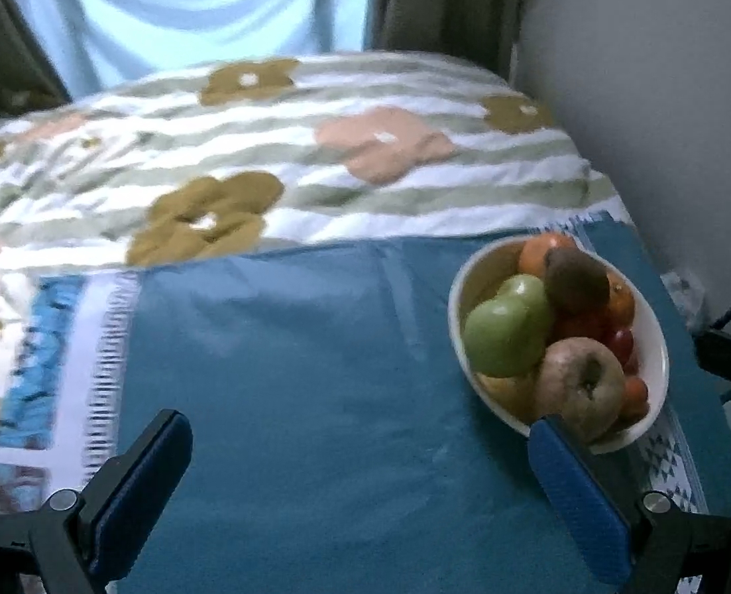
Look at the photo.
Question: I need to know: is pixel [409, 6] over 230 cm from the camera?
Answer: no

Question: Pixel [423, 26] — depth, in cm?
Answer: 116 cm or so.

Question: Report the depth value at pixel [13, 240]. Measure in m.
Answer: That's 0.62 m.

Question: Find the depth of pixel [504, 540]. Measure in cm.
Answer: Around 22 cm.

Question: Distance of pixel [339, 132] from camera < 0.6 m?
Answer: no

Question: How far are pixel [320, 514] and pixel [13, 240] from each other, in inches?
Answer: approx 34 in

